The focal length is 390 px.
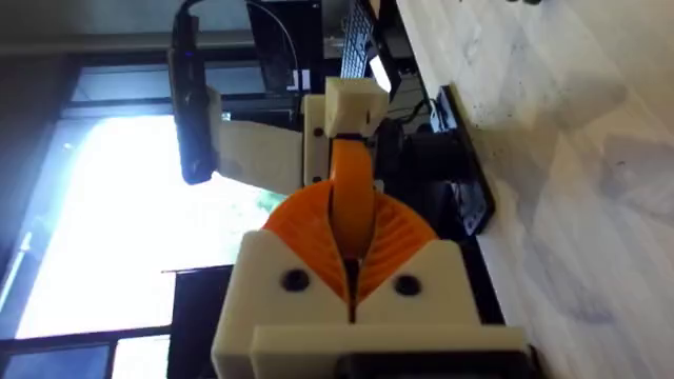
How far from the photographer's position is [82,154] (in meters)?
2.189

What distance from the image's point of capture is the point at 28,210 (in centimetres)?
176.3

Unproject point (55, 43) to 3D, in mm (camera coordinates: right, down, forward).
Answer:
(-1627, -801, 2187)

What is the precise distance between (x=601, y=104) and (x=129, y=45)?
250.7cm

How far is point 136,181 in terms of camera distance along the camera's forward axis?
7.184 feet

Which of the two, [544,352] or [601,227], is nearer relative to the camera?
[601,227]

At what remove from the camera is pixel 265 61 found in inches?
65.40

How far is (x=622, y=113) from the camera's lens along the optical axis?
0.237m

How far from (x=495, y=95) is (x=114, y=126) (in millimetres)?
2453

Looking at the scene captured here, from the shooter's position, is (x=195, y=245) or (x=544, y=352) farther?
(x=195, y=245)

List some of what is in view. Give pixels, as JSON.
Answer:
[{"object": "holder", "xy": [353, 105]}]

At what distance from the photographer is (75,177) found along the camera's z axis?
211.6 cm

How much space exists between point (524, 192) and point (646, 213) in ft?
0.419

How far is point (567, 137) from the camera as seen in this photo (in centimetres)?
29.0

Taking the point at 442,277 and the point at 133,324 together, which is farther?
the point at 133,324

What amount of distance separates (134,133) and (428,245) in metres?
2.553

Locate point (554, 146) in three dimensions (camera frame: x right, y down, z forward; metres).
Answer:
(0.168, -0.030, 0.305)

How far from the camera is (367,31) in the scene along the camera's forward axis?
872 mm
